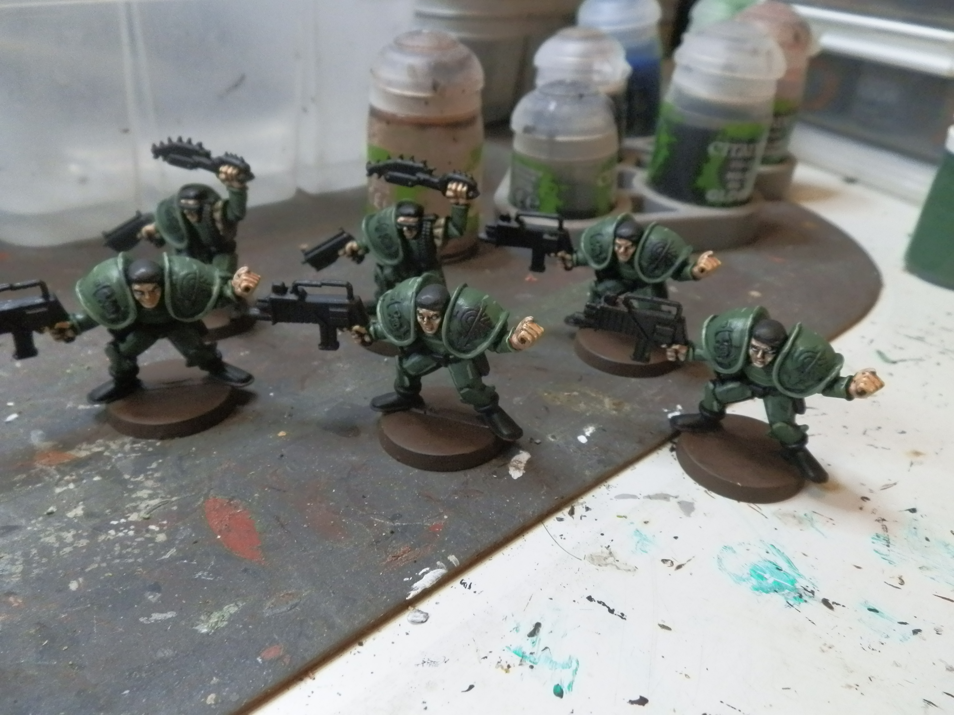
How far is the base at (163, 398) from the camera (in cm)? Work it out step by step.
Endpoints: (105, 410), (236, 390)
Actual span ≈ 2.7 cm
Apparent span = √((236 − 105)² + (410 − 390)²) = 133 px
Focal length ≈ 770 px
Distance = focal length × actual span ÷ apparent span = 770 × 2.7 ÷ 133 = 15.6 cm
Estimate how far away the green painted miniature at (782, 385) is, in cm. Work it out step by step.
Endpoints: (705, 321), (882, 387)
Actual span ≈ 3.5 cm
Apparent span = √((882 − 705)² + (387 − 321)²) = 189 px
Distance = focal length × actual span ÷ apparent span = 770 × 3.5 ÷ 189 = 14.3 cm
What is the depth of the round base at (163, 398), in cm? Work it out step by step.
Endpoints: (106, 409), (237, 391)
Actual span ≈ 2.7 cm
Apparent span = √((237 − 106)² + (409 − 391)²) = 132 px
Distance = focal length × actual span ÷ apparent span = 770 × 2.7 ÷ 132 = 15.8 cm
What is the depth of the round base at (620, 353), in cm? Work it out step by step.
Endpoints: (574, 340), (679, 367)
Actual span ≈ 2.6 cm
Apparent span = √((679 − 574)² + (367 − 340)²) = 108 px
Distance = focal length × actual span ÷ apparent span = 770 × 2.6 ÷ 108 = 18.5 cm
